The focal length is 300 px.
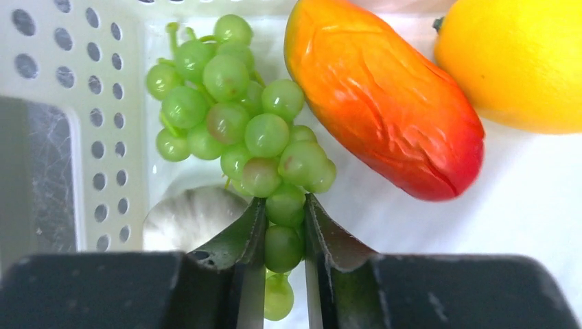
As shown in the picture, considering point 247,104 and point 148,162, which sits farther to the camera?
point 148,162

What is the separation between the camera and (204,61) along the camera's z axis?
132 millimetres

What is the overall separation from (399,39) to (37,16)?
13.6 cm

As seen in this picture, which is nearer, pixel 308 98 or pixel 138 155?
pixel 308 98

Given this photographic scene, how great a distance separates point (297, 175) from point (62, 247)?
0.10 meters

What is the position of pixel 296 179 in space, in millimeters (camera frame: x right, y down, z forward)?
(3, 6, 125)

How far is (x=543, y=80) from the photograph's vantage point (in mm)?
113

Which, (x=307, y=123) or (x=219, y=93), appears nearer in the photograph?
(x=219, y=93)

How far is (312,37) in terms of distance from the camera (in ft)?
0.40

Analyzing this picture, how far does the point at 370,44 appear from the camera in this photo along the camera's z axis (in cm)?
11.9

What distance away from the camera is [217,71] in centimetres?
12.2

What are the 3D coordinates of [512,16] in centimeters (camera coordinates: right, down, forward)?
(8.5, -5.7, 11.3)

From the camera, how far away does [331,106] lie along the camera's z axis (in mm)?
126

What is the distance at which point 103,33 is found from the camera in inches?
5.38

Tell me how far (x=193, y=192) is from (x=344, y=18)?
109 mm

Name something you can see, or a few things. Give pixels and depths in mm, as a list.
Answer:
- green grapes (236, 113): 127 mm

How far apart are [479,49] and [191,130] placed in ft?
0.42

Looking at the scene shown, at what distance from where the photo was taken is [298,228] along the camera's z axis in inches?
4.94
